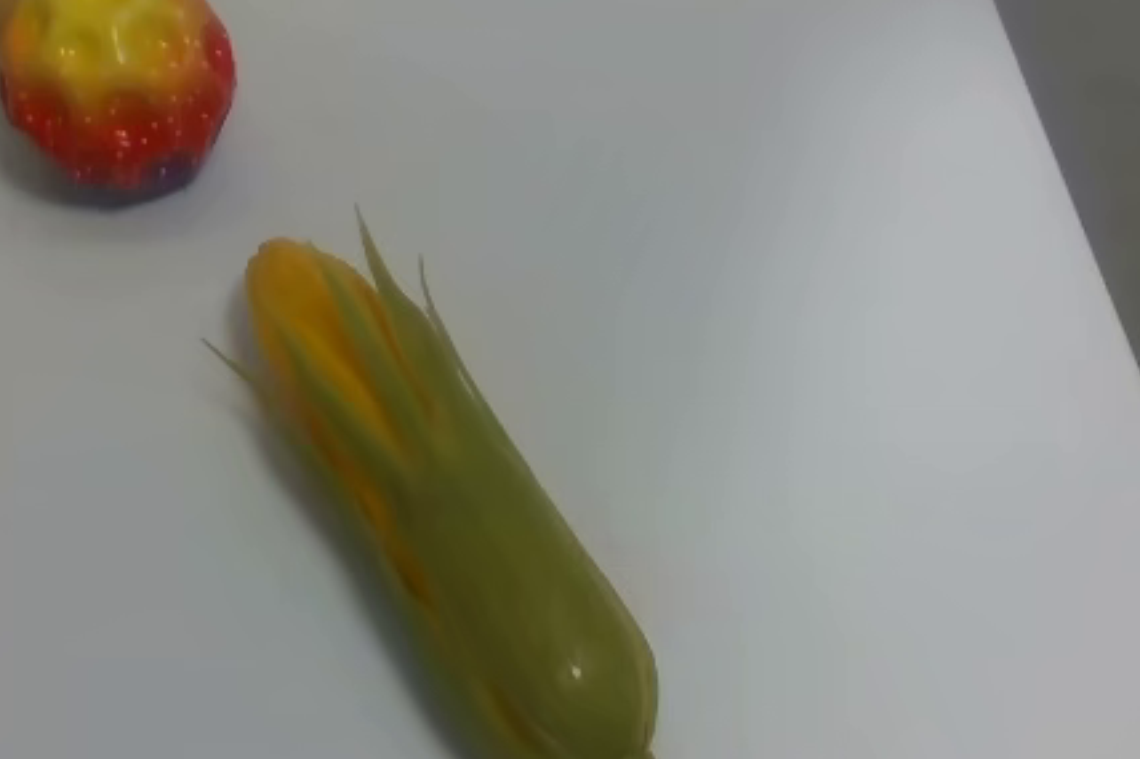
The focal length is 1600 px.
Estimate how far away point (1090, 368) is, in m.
0.468
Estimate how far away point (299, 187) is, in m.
0.502
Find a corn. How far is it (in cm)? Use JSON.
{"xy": [539, 659], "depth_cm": 36.2}
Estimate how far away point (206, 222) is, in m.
0.492
